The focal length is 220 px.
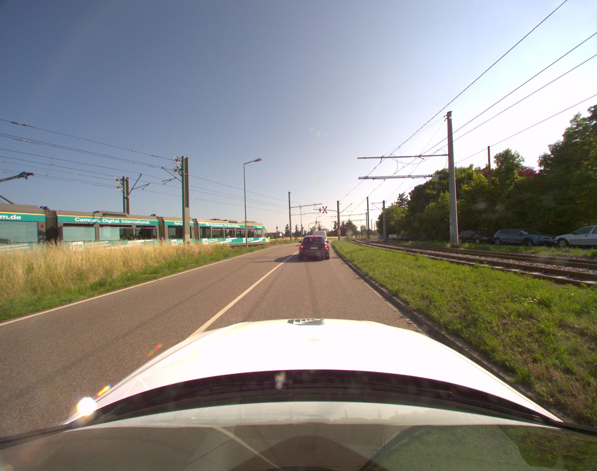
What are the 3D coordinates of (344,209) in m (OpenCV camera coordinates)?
(7.67, -4.40, 40.59)

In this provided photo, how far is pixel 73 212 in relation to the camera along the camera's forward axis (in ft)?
49.5

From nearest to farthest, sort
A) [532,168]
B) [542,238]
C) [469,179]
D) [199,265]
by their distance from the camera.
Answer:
[199,265], [542,238], [532,168], [469,179]

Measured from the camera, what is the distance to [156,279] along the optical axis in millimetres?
8096

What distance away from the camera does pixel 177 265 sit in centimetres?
1064

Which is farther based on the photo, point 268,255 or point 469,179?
point 469,179

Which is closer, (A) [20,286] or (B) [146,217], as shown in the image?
(A) [20,286]

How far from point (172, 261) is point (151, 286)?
5.03m

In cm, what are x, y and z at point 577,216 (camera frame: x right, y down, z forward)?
(2164, -141, 1757)

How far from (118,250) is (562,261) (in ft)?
56.8

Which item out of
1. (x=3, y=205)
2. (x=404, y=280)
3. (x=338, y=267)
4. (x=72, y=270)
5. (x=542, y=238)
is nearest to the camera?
(x=404, y=280)

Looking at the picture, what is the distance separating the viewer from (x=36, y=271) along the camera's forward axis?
7.11 meters

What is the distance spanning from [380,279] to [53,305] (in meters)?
8.04

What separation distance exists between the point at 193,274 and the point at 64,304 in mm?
3724

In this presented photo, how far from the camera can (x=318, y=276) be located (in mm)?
7986

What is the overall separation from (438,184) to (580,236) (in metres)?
28.2

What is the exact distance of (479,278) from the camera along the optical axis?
4.77m

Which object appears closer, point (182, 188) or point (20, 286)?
point (20, 286)

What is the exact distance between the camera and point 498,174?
23.5 metres

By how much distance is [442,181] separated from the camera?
3987cm

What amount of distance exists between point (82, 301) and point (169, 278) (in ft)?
8.88

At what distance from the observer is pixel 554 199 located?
2106 cm

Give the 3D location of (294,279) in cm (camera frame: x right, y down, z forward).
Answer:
(-29, 151, 746)
